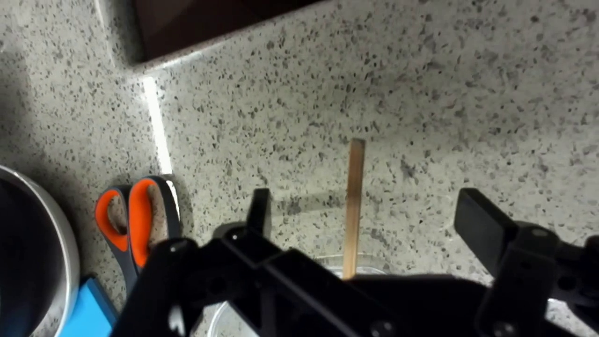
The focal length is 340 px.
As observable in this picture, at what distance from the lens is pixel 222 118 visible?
0.26 m

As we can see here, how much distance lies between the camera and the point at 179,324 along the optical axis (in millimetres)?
82

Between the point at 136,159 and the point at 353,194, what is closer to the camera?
the point at 353,194

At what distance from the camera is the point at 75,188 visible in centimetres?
30.9

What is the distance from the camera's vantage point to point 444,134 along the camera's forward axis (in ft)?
0.69

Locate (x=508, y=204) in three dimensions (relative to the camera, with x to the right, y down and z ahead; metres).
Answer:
(0.123, 0.021, 0.204)

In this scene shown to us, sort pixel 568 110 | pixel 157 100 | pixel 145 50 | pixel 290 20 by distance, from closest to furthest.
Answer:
pixel 568 110, pixel 290 20, pixel 157 100, pixel 145 50

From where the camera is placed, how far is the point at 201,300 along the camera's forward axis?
11.3 centimetres

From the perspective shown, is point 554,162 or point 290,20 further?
point 290,20

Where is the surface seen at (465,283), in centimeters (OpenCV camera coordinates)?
(4.5, 3.2, 9.5)

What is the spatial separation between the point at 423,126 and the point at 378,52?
0.06 metres

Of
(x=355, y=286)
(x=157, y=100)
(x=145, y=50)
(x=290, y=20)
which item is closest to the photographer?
(x=355, y=286)

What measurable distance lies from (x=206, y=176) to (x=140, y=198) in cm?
5.4

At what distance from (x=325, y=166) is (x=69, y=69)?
0.804ft

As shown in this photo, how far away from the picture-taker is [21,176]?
0.28 metres

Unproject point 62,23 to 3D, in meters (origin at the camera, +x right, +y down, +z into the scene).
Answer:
(-0.210, -0.128, 0.301)

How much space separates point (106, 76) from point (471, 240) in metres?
0.30

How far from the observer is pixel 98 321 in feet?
0.97

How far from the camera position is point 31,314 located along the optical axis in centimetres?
26.7

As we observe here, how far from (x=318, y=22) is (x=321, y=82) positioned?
40 millimetres

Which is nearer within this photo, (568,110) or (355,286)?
(355,286)

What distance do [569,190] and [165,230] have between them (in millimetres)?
277

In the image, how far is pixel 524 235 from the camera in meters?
0.11
